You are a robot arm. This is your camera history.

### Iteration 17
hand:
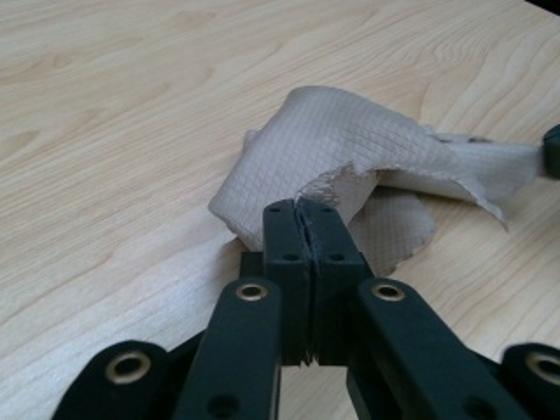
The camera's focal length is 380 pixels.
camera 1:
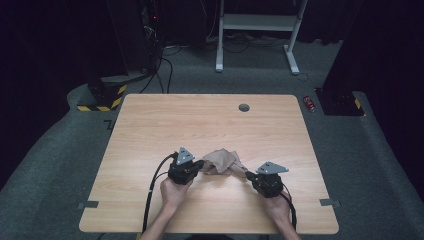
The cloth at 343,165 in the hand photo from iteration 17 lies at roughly 14 centimeters from the camera.

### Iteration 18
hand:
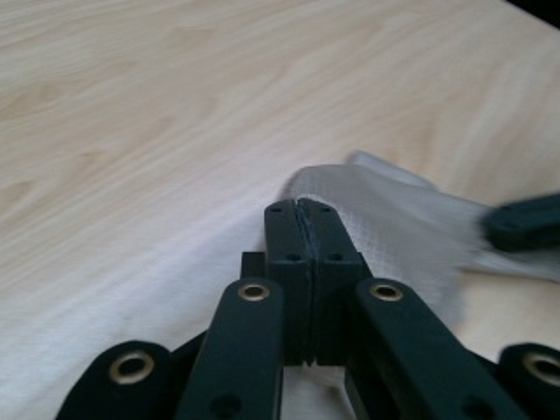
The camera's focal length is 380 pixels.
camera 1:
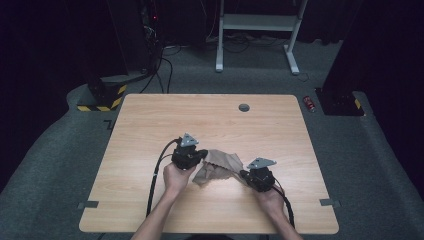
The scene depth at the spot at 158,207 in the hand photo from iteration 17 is 18 centimeters.
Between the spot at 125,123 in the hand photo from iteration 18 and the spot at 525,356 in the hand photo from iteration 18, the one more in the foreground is the spot at 525,356 in the hand photo from iteration 18.
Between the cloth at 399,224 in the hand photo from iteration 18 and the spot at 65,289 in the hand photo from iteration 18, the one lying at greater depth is the cloth at 399,224 in the hand photo from iteration 18.
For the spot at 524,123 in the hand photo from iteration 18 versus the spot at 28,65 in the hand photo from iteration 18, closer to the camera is the spot at 28,65 in the hand photo from iteration 18.
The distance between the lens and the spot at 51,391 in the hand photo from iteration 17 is 13 centimeters.
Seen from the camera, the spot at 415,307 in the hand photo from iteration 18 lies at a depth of 7 centimeters.
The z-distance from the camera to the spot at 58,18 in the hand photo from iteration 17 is 27 centimeters.
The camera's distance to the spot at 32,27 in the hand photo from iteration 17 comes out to 26 centimeters.
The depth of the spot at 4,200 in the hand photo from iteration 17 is 17 centimeters.
